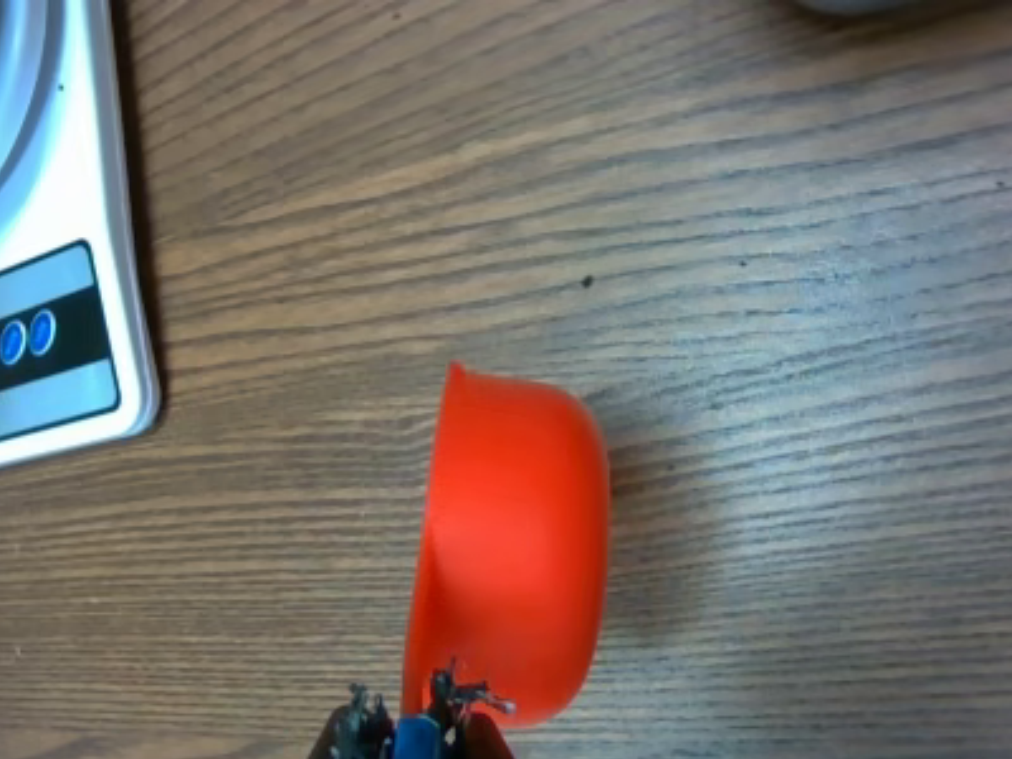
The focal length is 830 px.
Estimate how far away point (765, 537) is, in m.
0.193
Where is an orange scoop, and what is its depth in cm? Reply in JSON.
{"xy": [514, 514], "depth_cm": 13.4}
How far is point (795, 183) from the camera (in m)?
0.193
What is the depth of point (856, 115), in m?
0.188
